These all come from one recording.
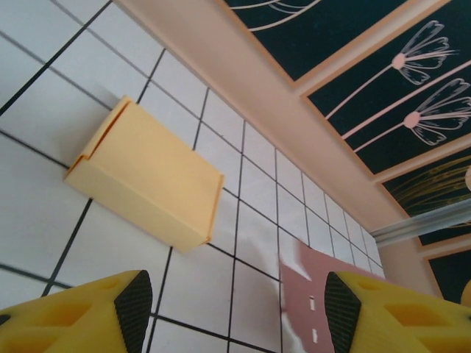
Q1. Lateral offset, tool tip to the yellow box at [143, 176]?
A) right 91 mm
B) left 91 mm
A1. B

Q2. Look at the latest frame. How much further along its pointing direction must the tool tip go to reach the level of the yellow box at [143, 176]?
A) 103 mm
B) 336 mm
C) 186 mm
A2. C

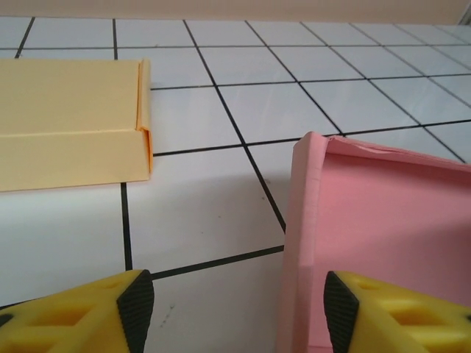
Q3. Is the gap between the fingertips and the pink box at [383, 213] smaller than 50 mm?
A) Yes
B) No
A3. B

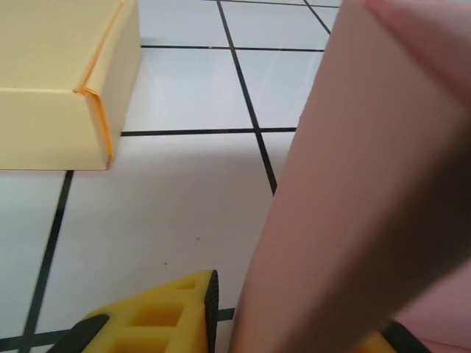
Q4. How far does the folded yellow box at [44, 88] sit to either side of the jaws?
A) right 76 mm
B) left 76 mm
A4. B

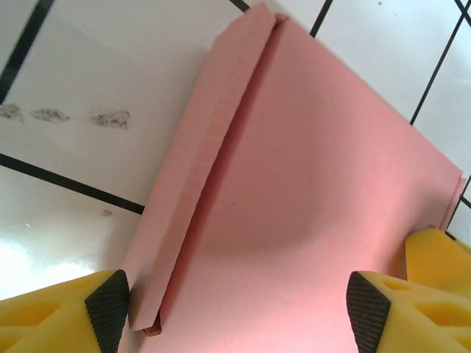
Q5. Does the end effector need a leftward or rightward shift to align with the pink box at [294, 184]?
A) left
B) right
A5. B

